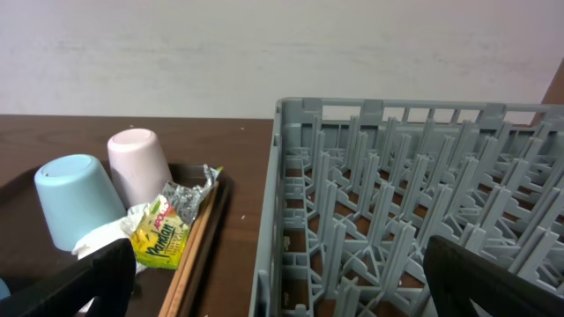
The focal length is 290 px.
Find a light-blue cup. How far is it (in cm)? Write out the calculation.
Location: (81, 202)
Endpoints: (55, 159), (91, 230)
Span in the image = sqrt((91 - 55)^2 + (230 - 159)^2) = 80 px
True span: about 8.3 cm
Depth = focal length * true span / span in the image = 290 * 8.3 / 80 = 30.1 cm
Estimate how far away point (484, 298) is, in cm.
6.7
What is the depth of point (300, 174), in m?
0.42
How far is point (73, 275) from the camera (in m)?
0.07
